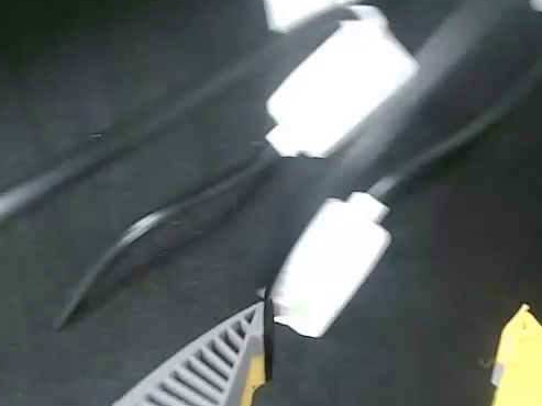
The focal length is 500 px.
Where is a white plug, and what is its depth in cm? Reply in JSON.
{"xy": [330, 263], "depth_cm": 18.2}
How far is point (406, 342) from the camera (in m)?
0.201
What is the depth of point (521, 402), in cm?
8.5
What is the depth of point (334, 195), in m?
0.202
